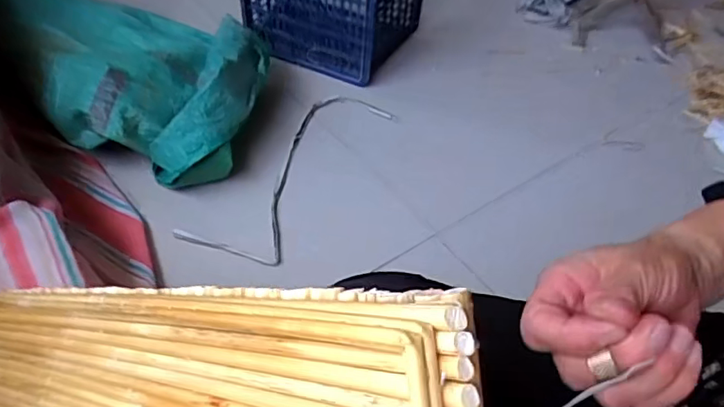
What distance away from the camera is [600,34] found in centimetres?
139.9

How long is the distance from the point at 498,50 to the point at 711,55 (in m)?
0.57

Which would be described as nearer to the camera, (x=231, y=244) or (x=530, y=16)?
(x=231, y=244)

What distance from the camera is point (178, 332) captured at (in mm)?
263

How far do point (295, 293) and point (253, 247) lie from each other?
2.162 feet

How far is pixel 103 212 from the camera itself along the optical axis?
88.2cm

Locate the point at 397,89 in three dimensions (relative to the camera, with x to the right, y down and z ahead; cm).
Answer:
(7.7, -24.5, 117.0)

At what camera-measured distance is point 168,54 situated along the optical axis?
35.93 inches

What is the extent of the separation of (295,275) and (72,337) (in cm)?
51.2

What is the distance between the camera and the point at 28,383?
390 millimetres

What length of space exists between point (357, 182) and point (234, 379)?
740 millimetres

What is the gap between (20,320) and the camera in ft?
1.32

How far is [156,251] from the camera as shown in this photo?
851 millimetres

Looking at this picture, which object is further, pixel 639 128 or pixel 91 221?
pixel 639 128

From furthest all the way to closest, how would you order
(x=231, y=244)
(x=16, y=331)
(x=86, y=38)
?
(x=86, y=38), (x=231, y=244), (x=16, y=331)

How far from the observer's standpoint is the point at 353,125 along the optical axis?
1.06m

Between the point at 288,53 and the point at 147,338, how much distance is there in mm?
975

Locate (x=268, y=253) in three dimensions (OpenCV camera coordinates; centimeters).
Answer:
(-14.7, 7.9, 85.4)

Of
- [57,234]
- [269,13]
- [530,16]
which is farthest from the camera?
[530,16]

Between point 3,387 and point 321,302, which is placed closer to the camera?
point 321,302

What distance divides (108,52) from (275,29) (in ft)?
1.14

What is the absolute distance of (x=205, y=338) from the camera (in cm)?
24.9

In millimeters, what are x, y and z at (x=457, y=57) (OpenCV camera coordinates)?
(232, -352, 1314)
